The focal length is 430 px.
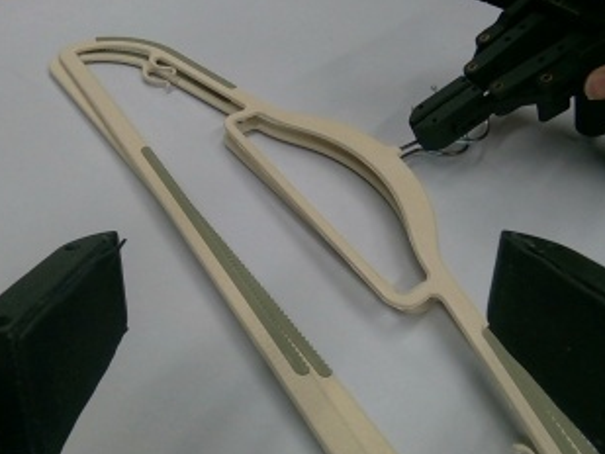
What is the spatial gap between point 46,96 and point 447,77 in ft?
0.984

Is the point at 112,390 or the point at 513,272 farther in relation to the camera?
the point at 112,390

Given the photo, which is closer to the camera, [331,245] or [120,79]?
[331,245]

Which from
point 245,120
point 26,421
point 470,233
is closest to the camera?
point 26,421

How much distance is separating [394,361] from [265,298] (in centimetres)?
6.2

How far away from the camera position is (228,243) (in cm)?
21.1

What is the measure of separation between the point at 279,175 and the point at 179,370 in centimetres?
12.1

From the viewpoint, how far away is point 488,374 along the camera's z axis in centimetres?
18.9

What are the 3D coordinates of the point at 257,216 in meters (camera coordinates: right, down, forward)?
(-0.024, -0.006, 0.225)

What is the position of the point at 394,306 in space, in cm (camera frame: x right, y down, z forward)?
(4.2, 3.7, 20.2)

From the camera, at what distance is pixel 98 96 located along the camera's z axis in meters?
0.263

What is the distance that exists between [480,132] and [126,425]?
283 millimetres

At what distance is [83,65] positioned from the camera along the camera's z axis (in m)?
0.282

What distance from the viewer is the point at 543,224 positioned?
258 millimetres

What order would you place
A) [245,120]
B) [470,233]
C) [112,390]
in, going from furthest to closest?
[245,120] → [470,233] → [112,390]

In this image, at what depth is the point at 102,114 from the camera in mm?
253

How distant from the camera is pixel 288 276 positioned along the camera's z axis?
20.4cm

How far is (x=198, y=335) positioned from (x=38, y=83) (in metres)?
0.216

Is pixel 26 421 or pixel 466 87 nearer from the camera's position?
pixel 26 421

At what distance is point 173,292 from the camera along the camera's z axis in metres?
0.188

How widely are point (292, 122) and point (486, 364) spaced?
0.170m

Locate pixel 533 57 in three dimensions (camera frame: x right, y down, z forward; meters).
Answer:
(0.126, -0.093, 0.244)

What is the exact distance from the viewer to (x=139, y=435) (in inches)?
5.85
